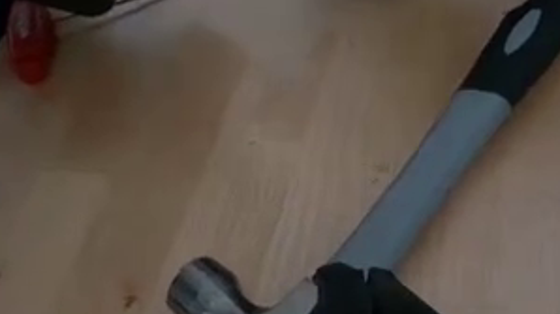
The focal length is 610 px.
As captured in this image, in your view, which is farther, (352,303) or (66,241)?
(66,241)

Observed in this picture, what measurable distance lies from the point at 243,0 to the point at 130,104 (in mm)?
86

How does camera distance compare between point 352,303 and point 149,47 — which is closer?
point 352,303

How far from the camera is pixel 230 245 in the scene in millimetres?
254

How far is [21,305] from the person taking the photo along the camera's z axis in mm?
264

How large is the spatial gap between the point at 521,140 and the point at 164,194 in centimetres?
15.7

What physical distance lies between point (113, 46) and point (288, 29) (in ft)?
0.338

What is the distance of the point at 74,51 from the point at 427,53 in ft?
0.662

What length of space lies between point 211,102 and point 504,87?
0.140m

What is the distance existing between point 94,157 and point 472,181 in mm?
180

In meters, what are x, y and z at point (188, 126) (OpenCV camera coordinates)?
(-0.044, -0.014, 0.300)

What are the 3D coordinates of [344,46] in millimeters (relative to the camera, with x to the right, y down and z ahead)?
(32, -54, 303)

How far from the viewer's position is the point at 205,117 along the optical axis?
0.300 metres

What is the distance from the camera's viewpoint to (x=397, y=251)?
217 millimetres

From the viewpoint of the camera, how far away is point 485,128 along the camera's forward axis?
0.230m

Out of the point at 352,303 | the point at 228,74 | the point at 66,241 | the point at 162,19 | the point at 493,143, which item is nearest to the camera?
the point at 352,303

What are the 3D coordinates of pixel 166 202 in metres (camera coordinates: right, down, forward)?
(-0.051, 0.021, 0.276)

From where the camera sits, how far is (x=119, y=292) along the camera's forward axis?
255 millimetres

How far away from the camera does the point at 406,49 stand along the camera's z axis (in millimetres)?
290

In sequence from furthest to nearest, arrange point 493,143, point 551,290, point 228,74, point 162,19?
1. point 162,19
2. point 228,74
3. point 493,143
4. point 551,290

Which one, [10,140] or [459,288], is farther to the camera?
[10,140]

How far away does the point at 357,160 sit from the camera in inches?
10.27

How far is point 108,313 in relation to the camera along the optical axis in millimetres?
251
